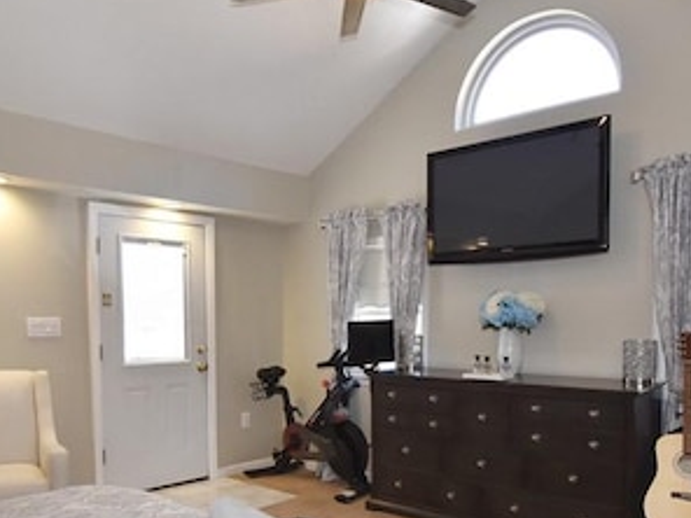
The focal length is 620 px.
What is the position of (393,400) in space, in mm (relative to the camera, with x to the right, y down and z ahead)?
(320, 977, 4126)

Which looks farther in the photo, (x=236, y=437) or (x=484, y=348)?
(x=236, y=437)

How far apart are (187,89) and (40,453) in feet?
8.27

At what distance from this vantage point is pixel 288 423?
5.31 meters

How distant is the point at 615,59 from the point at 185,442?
4.05m

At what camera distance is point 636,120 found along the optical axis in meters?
3.81

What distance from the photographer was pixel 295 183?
5491mm

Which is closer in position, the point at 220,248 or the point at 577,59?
the point at 577,59

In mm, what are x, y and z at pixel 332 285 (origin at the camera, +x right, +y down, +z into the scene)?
(-115, 257, 5213)

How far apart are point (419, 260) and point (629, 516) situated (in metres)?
2.23

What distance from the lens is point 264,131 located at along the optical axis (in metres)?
4.92

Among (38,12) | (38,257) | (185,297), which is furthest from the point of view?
(185,297)

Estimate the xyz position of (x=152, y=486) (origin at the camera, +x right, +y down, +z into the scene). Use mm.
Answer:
(-1525, 1807, 4638)

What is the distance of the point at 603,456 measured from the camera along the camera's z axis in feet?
10.6

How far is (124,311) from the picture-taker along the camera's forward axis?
462 cm

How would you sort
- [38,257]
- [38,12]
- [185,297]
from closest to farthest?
[38,12] → [38,257] → [185,297]

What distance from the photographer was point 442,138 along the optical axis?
15.3 ft

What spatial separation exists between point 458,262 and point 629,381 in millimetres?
1365

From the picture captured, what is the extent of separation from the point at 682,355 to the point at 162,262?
362cm

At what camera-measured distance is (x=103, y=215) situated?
453cm

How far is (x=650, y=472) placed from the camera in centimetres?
323

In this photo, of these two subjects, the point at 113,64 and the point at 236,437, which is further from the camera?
the point at 236,437

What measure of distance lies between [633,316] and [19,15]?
12.4ft
